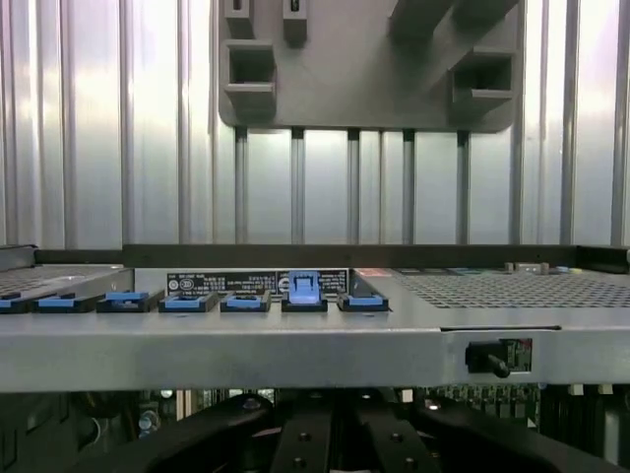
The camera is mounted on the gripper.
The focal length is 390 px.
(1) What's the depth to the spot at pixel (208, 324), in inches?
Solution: approx. 4.4 inches
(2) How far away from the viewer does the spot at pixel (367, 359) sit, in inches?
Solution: approx. 4.3 inches
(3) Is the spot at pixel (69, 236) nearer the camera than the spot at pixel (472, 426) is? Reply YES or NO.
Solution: NO
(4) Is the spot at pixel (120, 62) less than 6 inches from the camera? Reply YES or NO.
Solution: NO
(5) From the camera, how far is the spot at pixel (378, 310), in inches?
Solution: approx. 5.1 inches
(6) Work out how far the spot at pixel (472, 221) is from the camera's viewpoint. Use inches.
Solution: approx. 11.1 inches
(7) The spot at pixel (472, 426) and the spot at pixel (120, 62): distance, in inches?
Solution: approx. 11.6 inches
